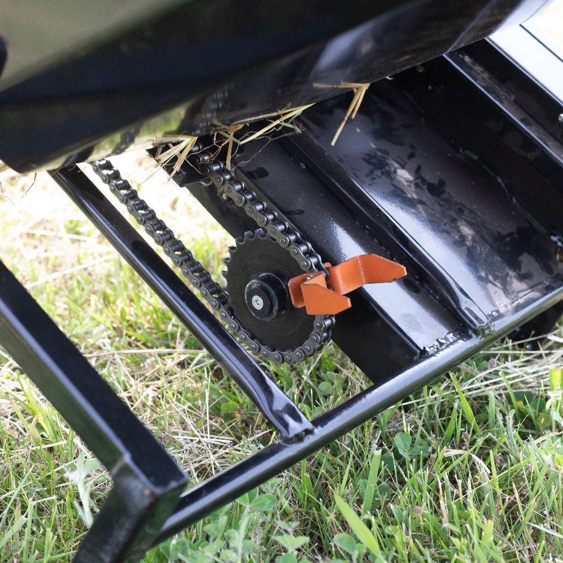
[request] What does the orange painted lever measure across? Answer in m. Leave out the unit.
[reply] 0.039
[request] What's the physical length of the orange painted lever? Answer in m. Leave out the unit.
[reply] 0.103
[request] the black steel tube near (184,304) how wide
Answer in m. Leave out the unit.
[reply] 0.023
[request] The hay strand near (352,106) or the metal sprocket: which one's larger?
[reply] metal sprocket
